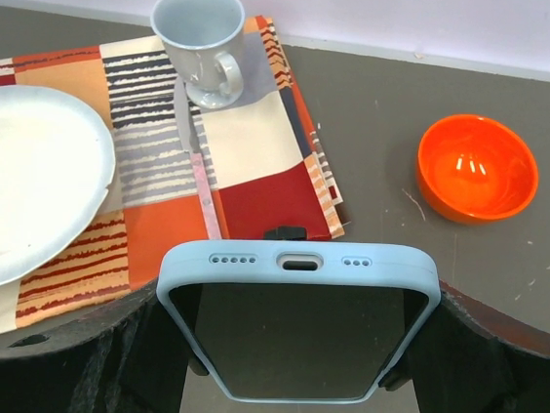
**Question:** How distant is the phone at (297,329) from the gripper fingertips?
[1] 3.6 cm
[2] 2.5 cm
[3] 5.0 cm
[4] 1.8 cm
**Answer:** [1] 3.6 cm

